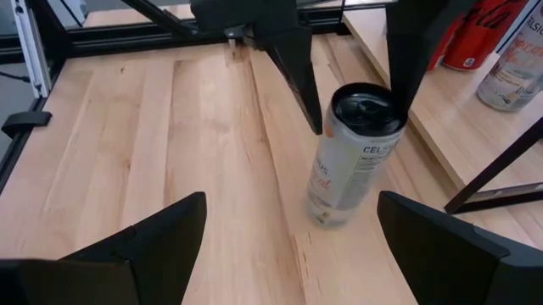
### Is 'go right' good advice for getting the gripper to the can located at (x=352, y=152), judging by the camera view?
yes

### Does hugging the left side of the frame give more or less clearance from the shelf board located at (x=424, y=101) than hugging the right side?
more

